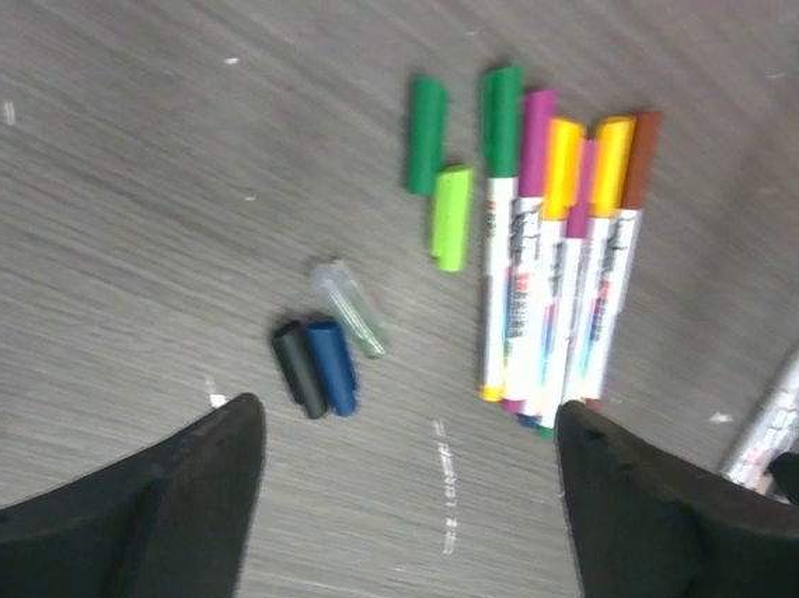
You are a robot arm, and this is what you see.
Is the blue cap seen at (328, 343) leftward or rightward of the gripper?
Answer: left
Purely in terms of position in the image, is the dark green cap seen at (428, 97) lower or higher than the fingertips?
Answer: higher
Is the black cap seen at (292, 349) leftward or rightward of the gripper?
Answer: left
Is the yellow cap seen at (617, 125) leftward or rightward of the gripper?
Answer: right
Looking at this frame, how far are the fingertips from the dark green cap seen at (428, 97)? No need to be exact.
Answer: roughly 13 cm
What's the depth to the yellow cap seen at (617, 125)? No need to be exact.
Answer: roughly 25 cm
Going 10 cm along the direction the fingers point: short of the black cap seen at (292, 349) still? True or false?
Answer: false
